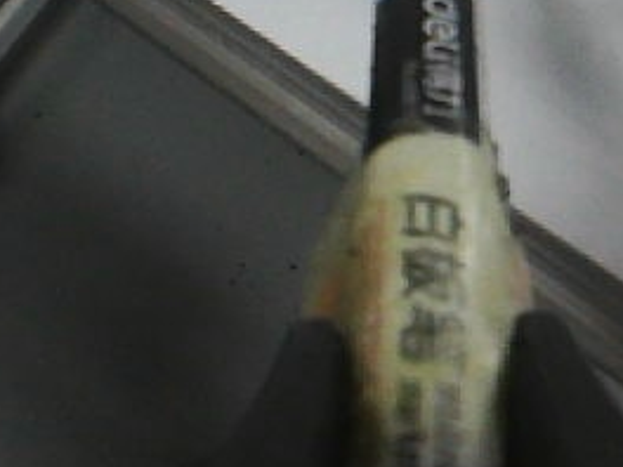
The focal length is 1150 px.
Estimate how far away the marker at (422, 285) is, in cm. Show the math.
Actual size ~ 2.3 cm
Opposite edges: (310, 285), (527, 285)
Size in pixels = 527 - 310 = 217 px
Depth = focal length * actual size / size in pixels = 1150 * 2.3 / 217 = 12.2 cm
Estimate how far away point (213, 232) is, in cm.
123.1
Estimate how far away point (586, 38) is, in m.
0.205
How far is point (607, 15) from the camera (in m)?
0.200
